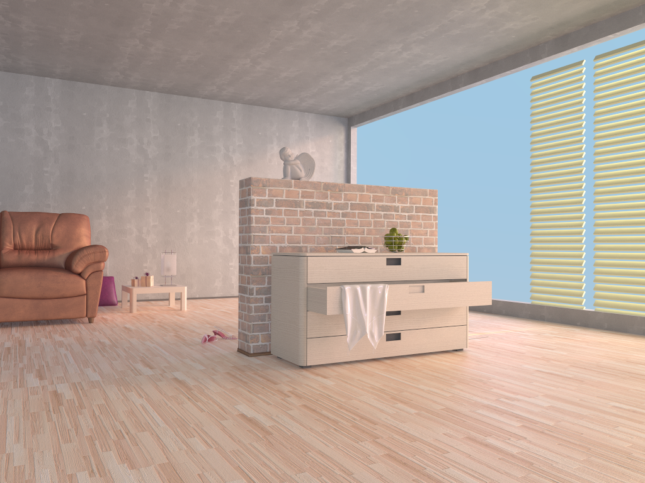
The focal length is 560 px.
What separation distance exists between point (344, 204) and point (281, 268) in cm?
69

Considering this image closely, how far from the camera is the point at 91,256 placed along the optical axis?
4.62 metres

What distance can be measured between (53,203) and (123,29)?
2.31 meters

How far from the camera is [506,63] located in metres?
5.33

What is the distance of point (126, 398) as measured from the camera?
236cm

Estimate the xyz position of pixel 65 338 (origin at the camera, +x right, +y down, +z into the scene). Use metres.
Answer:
(-1.79, 0.68, 3.90)

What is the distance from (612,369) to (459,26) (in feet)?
9.74

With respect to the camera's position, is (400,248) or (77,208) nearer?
(400,248)

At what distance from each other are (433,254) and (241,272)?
1167 mm

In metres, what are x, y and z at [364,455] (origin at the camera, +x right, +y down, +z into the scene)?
(0.13, 0.66, 1.73)

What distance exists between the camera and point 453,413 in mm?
2171

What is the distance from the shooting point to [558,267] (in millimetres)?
4860

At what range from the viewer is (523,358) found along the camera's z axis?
3250mm

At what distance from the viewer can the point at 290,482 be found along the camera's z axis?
1.53 m

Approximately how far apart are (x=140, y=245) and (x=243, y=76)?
2.29m

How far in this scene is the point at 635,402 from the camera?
2.33m

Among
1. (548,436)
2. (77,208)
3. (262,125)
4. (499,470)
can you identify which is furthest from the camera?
(262,125)

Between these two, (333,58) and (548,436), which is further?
(333,58)

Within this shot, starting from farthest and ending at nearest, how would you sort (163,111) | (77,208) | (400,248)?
(163,111), (77,208), (400,248)

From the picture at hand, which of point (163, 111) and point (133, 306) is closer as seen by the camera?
point (133, 306)

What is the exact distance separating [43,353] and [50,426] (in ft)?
5.01

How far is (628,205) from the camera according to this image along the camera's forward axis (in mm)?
4298

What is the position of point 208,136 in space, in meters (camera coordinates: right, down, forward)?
(-1.41, -1.30, 6.91)
